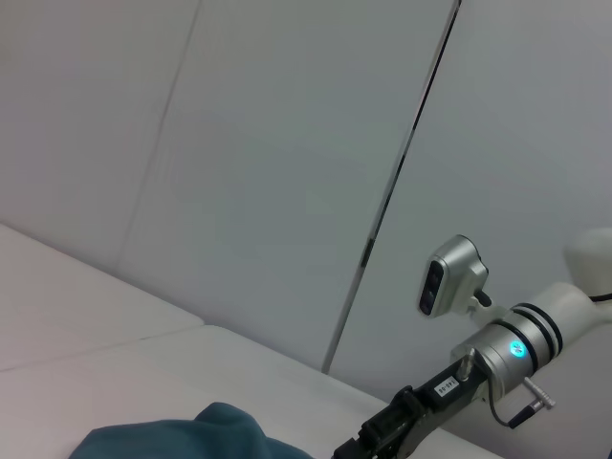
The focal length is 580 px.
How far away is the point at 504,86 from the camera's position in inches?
28.80

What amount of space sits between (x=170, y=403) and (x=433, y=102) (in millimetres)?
490

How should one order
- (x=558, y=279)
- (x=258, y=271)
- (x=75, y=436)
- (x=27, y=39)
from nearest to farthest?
(x=75, y=436) → (x=558, y=279) → (x=258, y=271) → (x=27, y=39)

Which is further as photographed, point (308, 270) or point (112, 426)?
point (308, 270)

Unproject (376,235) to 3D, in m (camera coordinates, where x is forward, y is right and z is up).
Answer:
(0.791, 0.104, -0.003)

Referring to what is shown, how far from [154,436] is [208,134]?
0.534 meters

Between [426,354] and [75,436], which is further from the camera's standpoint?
[426,354]

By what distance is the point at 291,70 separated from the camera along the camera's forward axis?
83.6cm

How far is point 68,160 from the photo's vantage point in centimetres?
97.6

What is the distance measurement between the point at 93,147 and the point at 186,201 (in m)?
0.197

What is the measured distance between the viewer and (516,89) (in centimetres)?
72.6

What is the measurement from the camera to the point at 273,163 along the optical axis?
0.846 m

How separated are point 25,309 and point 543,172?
63.3cm

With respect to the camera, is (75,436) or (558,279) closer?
(75,436)

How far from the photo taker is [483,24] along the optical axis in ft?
2.430

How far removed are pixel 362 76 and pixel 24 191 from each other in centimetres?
61.1

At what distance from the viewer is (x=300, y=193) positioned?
0.830 metres

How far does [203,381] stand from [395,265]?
29.9cm

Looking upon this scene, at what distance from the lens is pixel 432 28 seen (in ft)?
2.504

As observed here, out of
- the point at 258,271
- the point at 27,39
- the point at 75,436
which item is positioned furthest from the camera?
the point at 27,39

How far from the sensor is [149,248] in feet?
3.025

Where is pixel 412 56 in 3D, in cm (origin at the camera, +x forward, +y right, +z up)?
(77.3, 14.9, 23.4)

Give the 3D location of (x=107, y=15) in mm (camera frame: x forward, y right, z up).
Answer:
(949, -310, 352)
